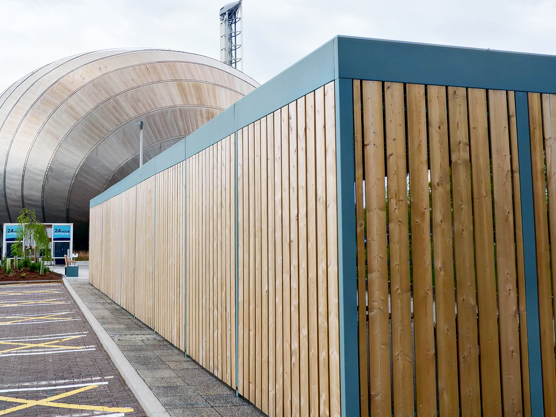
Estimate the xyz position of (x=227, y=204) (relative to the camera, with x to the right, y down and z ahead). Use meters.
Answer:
(-0.59, -0.05, 5.82)

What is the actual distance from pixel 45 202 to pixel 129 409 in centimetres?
3091

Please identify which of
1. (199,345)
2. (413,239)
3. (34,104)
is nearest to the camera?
(413,239)

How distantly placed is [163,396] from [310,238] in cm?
262

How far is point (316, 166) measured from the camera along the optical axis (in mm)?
4050

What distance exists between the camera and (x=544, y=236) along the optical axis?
167 inches

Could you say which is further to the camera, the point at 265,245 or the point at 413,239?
the point at 265,245

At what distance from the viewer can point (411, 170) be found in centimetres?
390

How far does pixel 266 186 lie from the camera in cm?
490

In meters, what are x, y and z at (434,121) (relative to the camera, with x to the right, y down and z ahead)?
(1.20, -0.68, 3.98)

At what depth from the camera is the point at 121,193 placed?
12.7 metres

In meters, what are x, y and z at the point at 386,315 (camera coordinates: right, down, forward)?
(0.78, 0.77, 3.70)

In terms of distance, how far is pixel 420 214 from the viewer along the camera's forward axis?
12.8 ft

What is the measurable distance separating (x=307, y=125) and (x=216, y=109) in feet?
117

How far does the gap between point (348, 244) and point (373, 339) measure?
0.72 metres

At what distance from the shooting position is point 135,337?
8720mm

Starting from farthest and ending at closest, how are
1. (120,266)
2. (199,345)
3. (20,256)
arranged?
(20,256), (120,266), (199,345)

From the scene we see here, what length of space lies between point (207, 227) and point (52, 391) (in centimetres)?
277

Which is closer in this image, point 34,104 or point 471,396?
point 471,396

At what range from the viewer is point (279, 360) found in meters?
4.64

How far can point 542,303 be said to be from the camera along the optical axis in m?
4.22

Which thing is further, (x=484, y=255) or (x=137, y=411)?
(x=137, y=411)

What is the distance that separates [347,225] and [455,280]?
102cm
